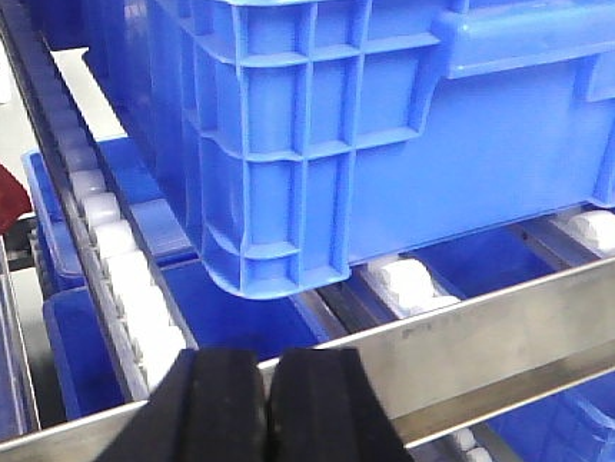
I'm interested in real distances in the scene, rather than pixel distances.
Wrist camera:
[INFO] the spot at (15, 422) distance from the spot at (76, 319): 582mm
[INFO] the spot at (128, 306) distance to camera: 337mm
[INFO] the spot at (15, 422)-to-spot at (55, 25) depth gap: 363mm
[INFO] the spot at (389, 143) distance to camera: 353mm
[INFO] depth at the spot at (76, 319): 841mm
